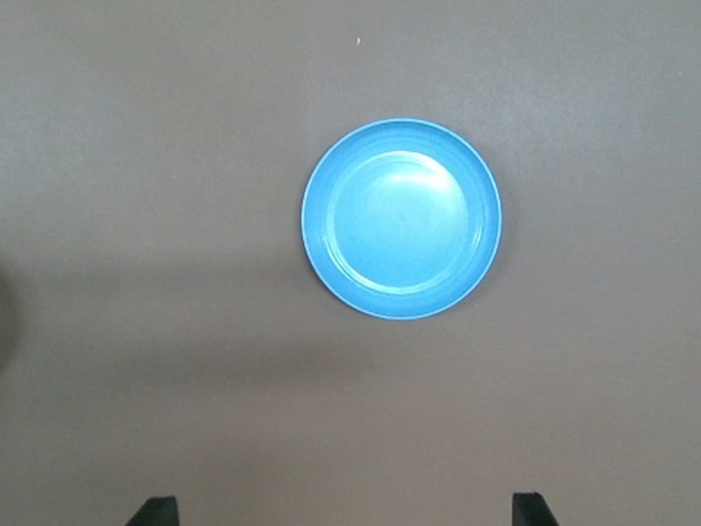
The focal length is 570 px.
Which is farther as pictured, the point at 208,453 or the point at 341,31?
the point at 208,453

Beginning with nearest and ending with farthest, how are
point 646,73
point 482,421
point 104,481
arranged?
point 646,73 → point 482,421 → point 104,481

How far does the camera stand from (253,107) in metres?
0.580

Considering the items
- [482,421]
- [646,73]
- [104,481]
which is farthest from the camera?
[104,481]

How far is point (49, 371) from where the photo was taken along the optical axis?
2.098 ft

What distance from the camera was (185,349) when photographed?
2.041ft

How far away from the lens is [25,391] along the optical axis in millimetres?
645

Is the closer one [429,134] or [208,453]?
[429,134]

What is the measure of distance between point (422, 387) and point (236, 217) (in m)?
0.266

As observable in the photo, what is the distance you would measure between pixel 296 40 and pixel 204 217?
19.9 centimetres

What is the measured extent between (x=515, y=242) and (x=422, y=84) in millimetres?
183

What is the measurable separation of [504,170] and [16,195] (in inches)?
19.89

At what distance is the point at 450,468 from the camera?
61.4 cm

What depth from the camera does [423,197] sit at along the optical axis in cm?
57.2

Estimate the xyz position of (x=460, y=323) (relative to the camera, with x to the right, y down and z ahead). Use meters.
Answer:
(0.116, 0.064, 0.592)

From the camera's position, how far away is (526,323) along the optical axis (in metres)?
0.586

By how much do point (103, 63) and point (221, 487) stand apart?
0.467 metres

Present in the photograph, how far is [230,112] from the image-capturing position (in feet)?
1.913

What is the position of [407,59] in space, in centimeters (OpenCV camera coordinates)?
(5.6, -19.8, 56.1)

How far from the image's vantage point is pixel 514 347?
0.590 metres

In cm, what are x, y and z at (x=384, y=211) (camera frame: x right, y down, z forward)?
(3.5, -5.1, 57.7)

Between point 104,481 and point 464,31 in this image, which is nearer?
point 464,31

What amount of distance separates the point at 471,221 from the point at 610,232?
0.144 m
